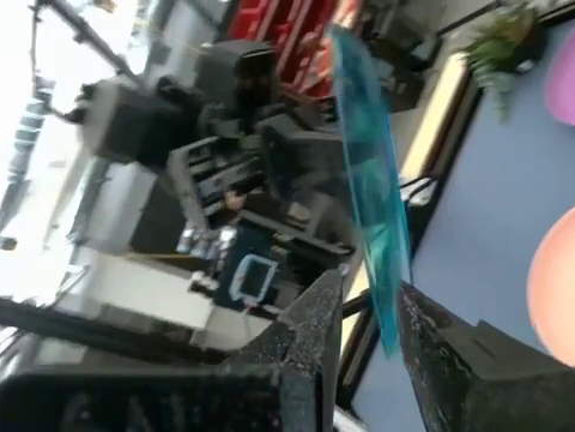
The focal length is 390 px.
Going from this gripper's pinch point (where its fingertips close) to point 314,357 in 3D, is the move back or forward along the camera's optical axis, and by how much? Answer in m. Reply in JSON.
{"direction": "back", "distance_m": 0.046}

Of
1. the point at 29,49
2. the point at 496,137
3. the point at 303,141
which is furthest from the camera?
the point at 29,49

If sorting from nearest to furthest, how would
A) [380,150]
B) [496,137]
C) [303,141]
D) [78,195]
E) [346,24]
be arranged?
[380,150], [303,141], [496,137], [346,24], [78,195]

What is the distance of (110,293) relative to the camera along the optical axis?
4419 mm

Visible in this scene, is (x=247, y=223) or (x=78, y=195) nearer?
(x=247, y=223)

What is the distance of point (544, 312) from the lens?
1.294 feet

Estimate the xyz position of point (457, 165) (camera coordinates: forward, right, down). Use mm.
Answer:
(677, 306, -92)

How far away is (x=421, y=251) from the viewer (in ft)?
2.26

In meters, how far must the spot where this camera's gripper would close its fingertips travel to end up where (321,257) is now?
3.02

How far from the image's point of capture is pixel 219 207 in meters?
0.27

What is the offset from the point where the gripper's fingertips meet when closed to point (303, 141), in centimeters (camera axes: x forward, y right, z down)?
(16.0, -1.0, -7.0)

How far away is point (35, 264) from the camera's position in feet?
12.86

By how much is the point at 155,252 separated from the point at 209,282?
173.6 centimetres

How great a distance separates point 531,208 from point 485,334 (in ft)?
1.67

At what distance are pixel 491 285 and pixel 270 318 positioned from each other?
2538 mm

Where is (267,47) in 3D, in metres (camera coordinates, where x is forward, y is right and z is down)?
(0.302, -0.014, -0.129)

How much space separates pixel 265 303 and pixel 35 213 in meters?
2.41

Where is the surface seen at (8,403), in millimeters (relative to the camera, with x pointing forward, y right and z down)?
(40, -27, 18)

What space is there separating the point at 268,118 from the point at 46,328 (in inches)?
18.67

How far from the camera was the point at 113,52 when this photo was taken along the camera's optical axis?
10.880 feet

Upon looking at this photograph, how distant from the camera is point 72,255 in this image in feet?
14.14

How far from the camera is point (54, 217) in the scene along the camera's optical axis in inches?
156.91

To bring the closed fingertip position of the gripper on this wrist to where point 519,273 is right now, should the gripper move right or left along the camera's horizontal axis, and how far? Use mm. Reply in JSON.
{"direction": "right", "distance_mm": 273}

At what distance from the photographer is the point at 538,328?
1.270 feet

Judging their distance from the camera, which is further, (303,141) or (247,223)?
(247,223)

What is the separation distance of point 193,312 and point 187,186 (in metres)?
4.55
